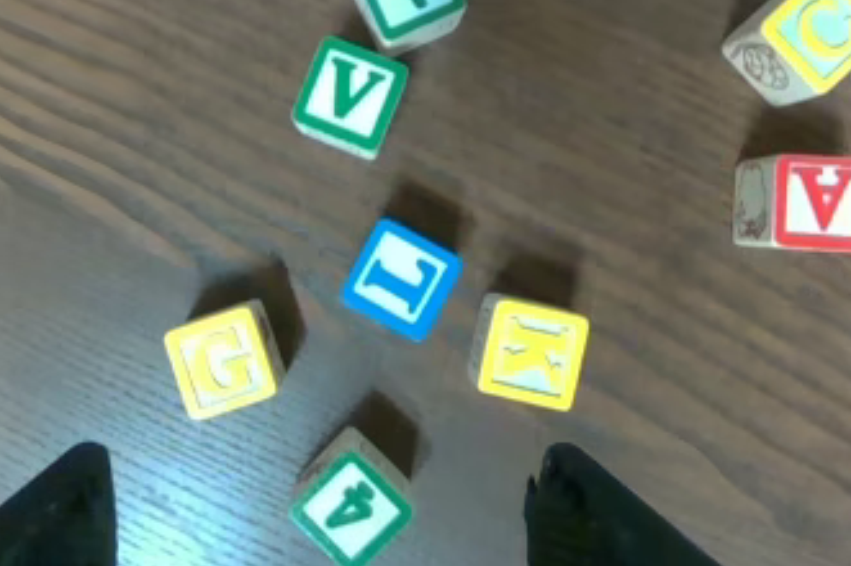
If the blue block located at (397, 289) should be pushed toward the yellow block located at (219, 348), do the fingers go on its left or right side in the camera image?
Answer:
right
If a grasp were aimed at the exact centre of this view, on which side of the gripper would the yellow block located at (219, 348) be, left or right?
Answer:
left
